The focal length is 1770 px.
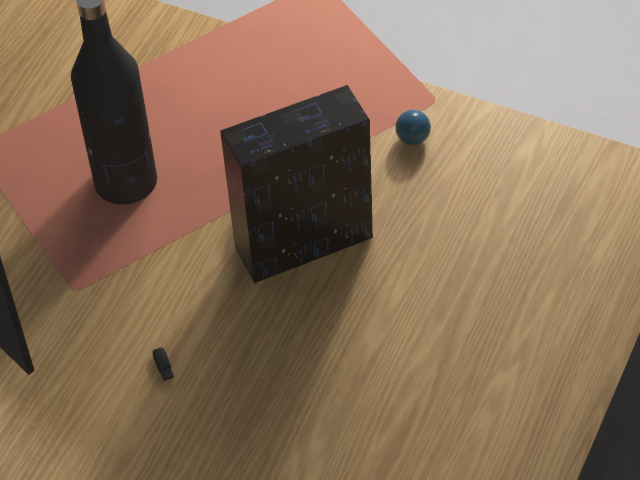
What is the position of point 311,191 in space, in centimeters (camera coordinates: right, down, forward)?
(-0.9, -5.3, 193.2)

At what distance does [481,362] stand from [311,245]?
0.778 ft

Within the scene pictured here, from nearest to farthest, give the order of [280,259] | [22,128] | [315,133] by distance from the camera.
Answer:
1. [315,133]
2. [280,259]
3. [22,128]

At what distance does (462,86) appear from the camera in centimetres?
340.9

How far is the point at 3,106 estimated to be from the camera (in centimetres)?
219.6

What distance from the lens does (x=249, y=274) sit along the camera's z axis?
201.8 centimetres

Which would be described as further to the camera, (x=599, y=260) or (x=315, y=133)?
(x=599, y=260)

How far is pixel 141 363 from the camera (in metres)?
1.950

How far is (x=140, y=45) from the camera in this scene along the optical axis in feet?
7.389

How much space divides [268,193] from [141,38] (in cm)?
44.8

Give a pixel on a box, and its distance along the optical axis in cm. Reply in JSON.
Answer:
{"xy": [299, 182], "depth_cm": 191.1}

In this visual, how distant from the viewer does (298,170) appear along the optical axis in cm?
189.5

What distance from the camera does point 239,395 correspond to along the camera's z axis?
6.298 feet

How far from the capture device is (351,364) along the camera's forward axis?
193.9 centimetres

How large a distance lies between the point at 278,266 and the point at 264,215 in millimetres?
99

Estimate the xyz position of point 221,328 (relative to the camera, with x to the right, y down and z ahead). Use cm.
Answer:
(-11.0, 9.9, 197.5)

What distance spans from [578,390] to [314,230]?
0.343m

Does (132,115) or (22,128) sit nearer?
(132,115)

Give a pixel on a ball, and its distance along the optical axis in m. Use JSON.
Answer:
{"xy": [413, 127], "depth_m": 2.098}
